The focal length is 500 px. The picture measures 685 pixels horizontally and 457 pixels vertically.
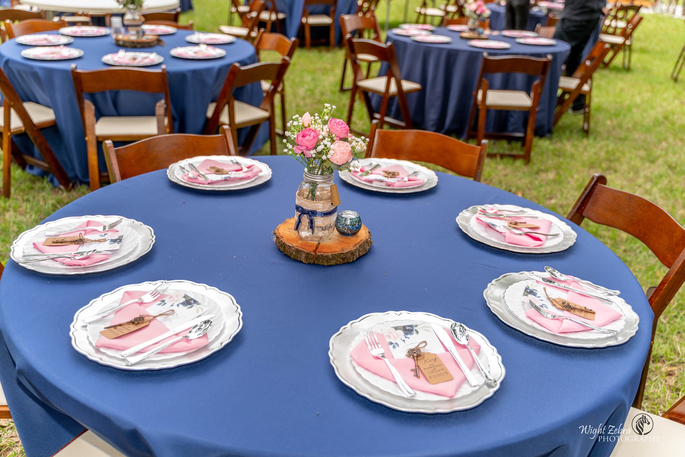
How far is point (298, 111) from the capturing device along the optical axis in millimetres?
5387

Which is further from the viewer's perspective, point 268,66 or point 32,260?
point 268,66

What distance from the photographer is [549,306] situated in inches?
44.8

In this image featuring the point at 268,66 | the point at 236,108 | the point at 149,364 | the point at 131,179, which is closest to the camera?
the point at 149,364

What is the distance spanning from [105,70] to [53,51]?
90cm

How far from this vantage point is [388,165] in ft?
6.18

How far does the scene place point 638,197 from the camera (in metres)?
1.62

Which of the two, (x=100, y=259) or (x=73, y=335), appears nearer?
(x=73, y=335)

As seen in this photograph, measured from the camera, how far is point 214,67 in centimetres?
330

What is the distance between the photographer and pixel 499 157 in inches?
175

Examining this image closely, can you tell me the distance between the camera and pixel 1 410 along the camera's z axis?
1.31 m

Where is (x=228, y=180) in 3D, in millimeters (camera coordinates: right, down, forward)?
(-382, -159, 1686)

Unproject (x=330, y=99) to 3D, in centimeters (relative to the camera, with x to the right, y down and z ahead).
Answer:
(-13, -149, 584)

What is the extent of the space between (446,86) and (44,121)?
3.24 m

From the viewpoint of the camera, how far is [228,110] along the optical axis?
3396mm

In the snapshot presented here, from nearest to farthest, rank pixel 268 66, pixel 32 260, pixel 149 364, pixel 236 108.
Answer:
1. pixel 149 364
2. pixel 32 260
3. pixel 268 66
4. pixel 236 108

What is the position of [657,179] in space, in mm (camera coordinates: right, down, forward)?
(2695, -421, 4316)

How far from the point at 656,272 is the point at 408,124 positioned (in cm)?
228

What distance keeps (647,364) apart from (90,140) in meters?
2.45

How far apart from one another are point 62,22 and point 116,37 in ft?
3.75

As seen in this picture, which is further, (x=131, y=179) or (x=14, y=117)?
(x=14, y=117)

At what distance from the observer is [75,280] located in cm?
116

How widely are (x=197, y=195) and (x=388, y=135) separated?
94cm
